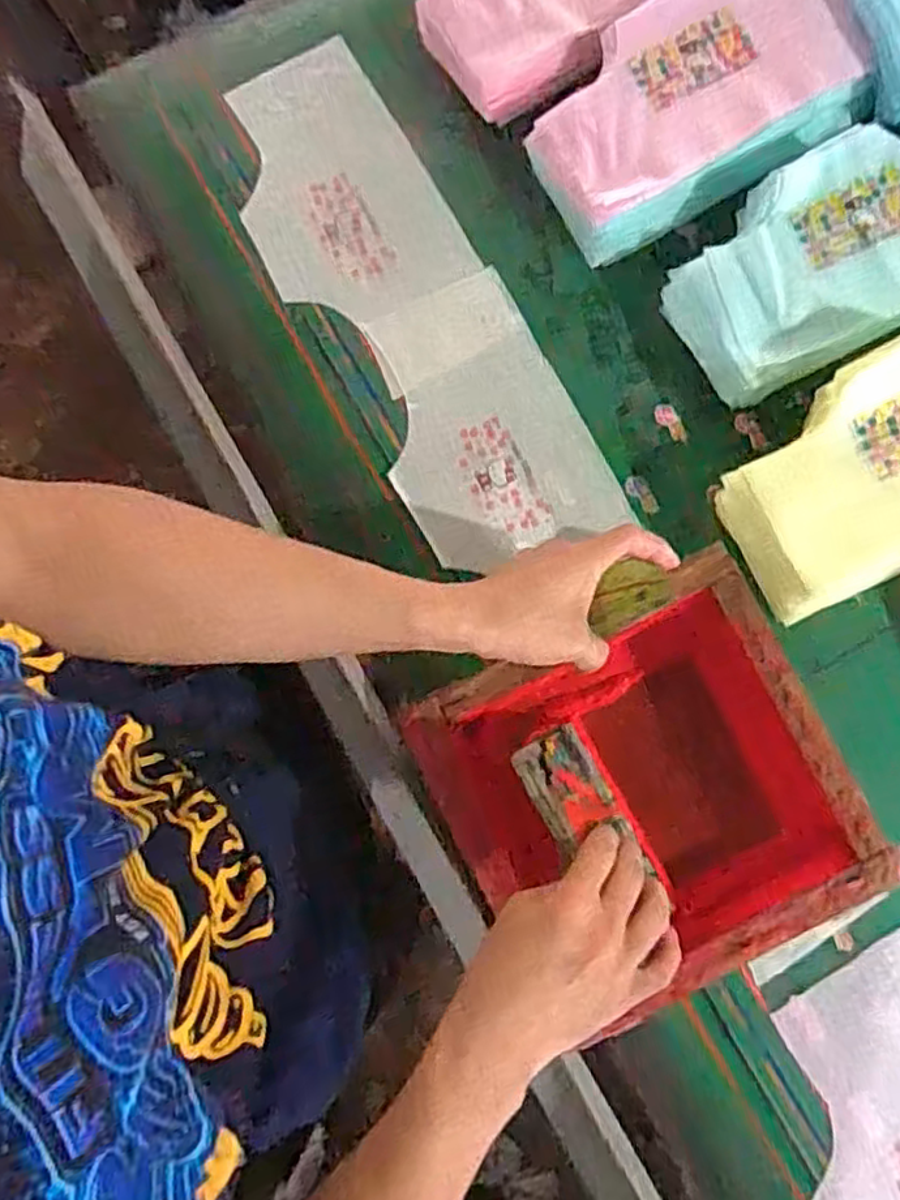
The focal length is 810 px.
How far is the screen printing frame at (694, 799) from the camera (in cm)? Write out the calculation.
Opposite edges: (481, 895), (820, 716)
True span ≈ 26.4 cm
Span in pixels = √((820 − 481)² + (895 − 716)²) = 383 px
Depth = focal length × true span ÷ span in pixels = 810 × 26.4 ÷ 383 = 55.8 cm
